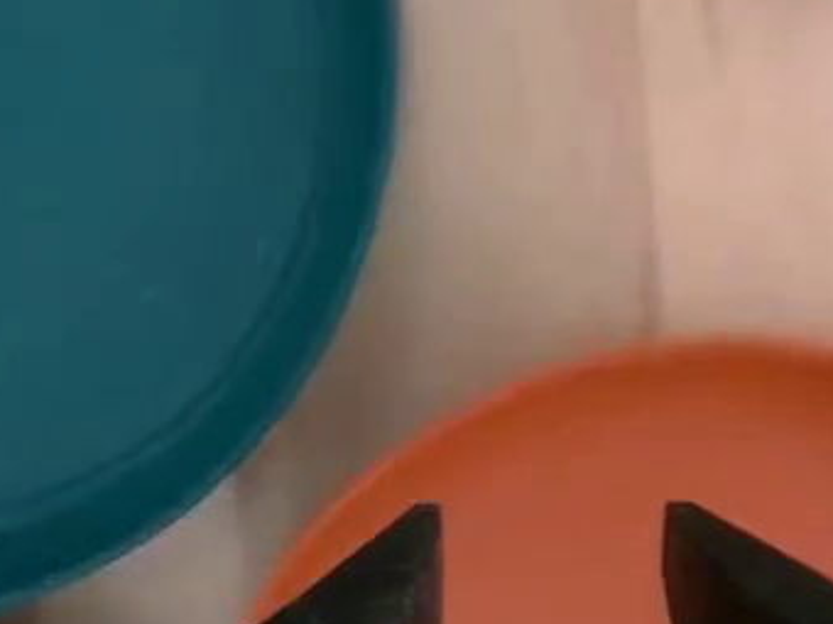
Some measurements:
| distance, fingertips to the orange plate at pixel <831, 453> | 0.090 metres. |
